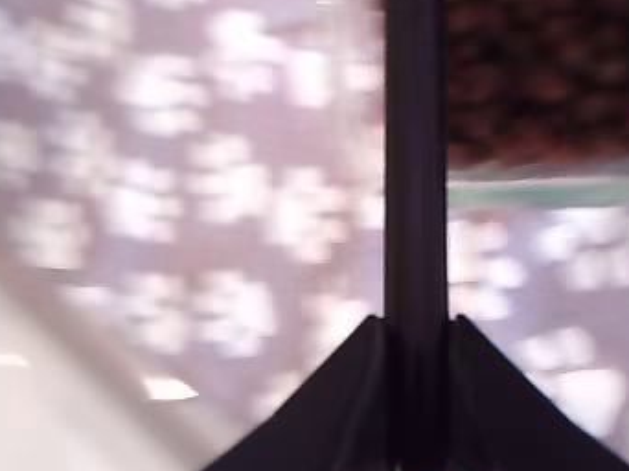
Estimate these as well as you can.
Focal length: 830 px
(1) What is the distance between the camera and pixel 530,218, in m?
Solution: About 0.238 meters from the camera.
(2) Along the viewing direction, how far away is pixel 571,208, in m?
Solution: Its depth is about 0.230 meters.
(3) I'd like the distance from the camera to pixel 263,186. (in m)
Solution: Pixel 263,186 sits about 0.303 meters away.
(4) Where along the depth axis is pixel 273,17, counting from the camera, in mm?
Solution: Looks like 288 millimeters.
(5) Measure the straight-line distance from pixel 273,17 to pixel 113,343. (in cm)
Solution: They're about 16.0 centimeters apart.
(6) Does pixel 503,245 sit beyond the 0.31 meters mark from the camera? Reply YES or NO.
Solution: NO
